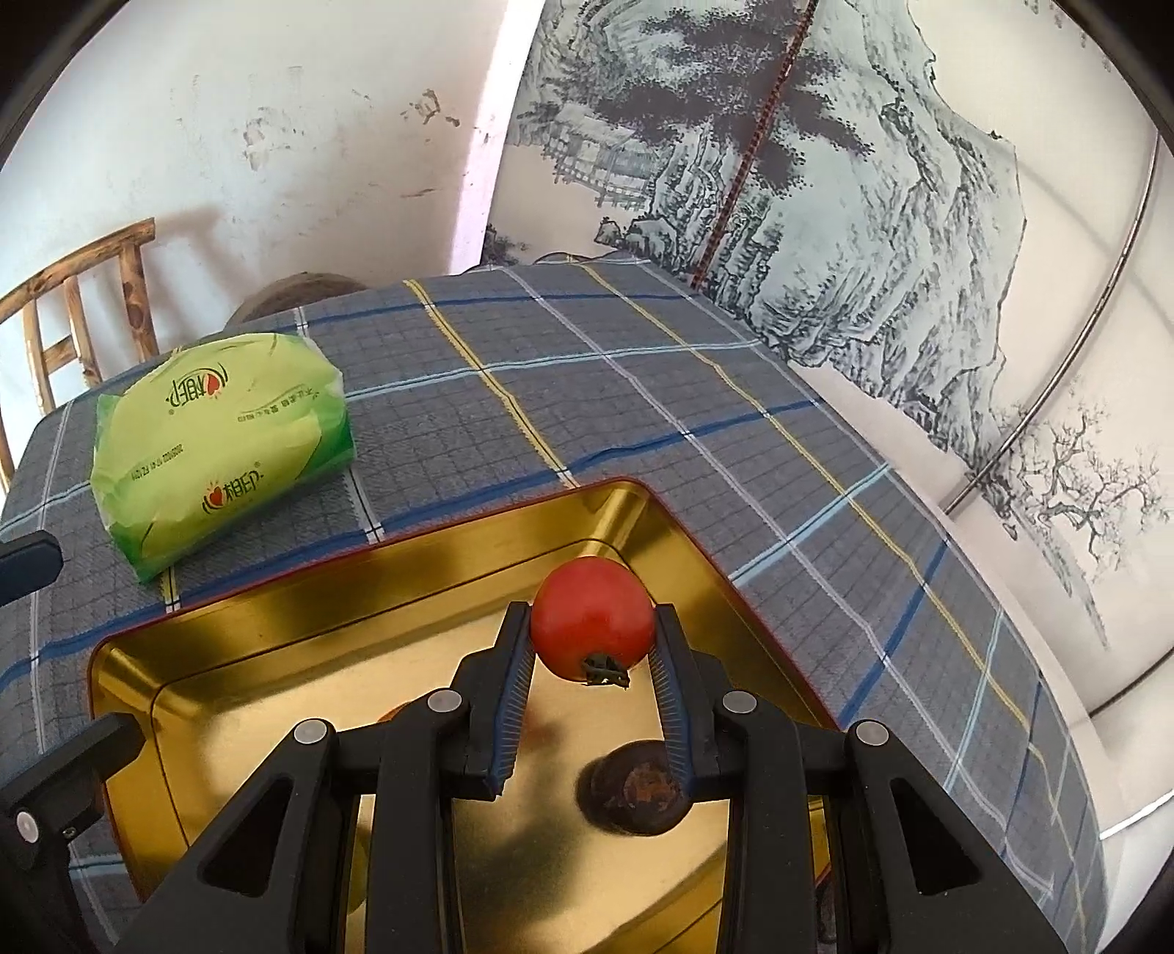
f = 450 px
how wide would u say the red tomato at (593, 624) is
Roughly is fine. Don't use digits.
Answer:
three centimetres
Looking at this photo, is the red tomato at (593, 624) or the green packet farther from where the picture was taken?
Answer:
the green packet
